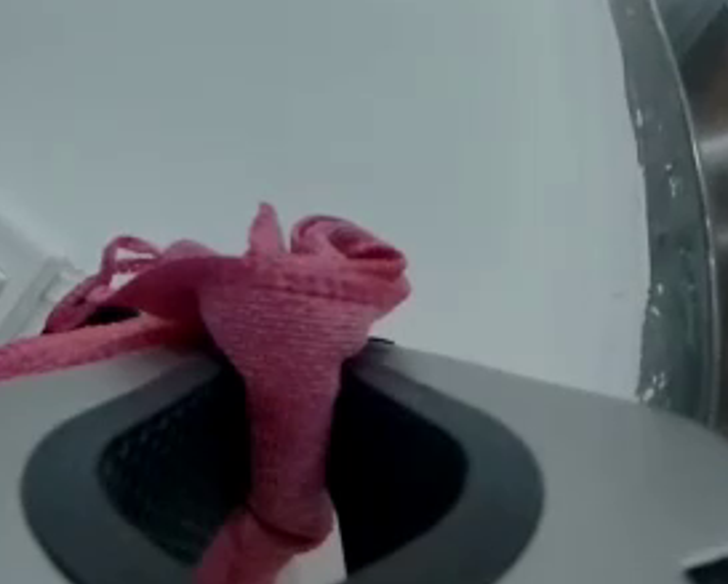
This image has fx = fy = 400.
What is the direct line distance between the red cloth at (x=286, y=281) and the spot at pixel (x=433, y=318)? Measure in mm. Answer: 75 mm
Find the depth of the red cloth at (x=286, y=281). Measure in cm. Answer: 8.4 cm
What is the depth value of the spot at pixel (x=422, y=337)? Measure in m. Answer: 0.145 m
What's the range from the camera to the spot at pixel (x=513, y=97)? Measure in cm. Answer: 18.0 cm
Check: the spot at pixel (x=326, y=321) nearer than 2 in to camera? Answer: No
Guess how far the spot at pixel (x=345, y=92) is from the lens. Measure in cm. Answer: 16.9 cm
